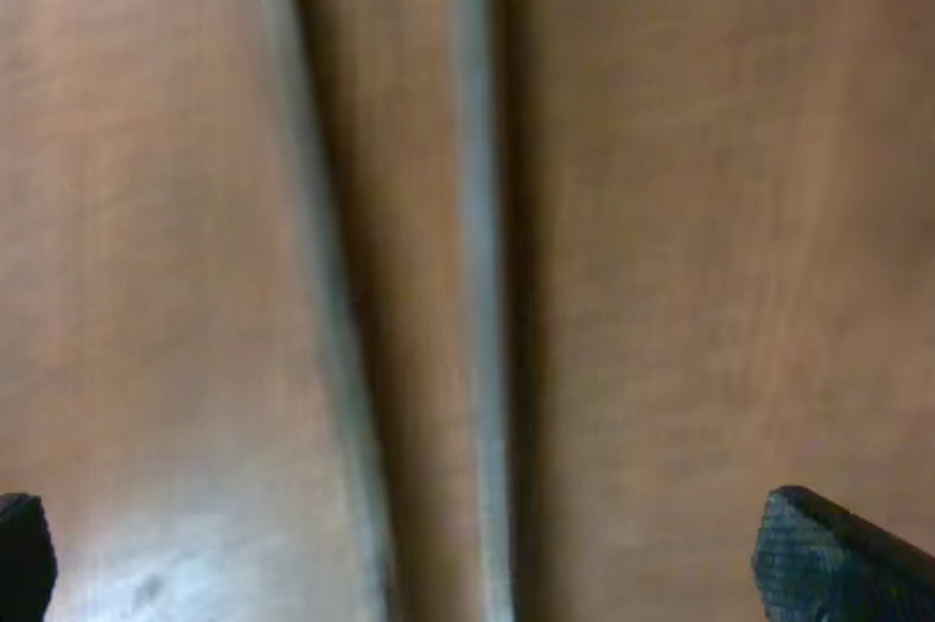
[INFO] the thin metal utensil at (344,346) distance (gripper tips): 1.8 in
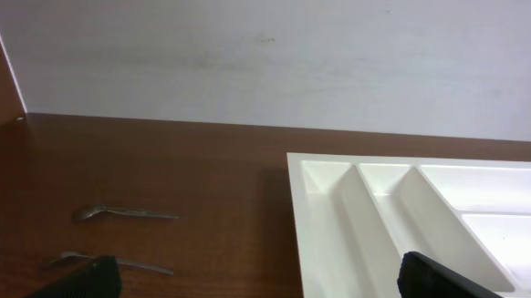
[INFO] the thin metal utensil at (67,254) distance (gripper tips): 12.0 in
